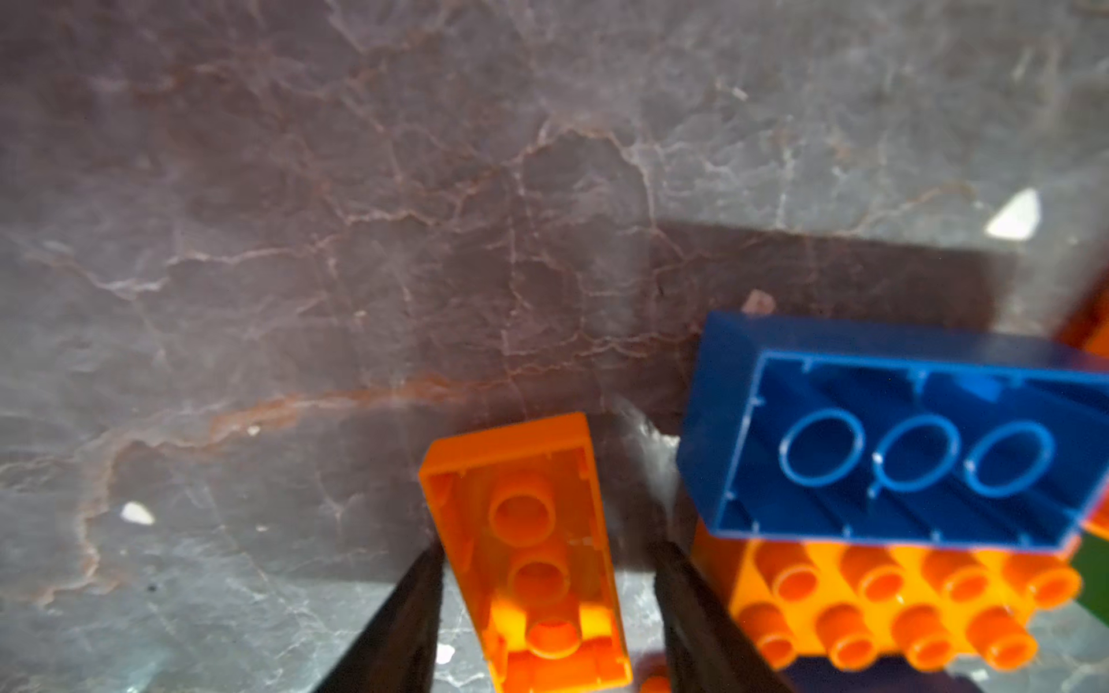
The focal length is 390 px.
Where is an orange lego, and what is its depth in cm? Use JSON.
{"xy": [564, 629], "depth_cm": 8.8}
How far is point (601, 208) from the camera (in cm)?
7.0
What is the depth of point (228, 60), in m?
0.061
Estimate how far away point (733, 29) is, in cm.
6.2
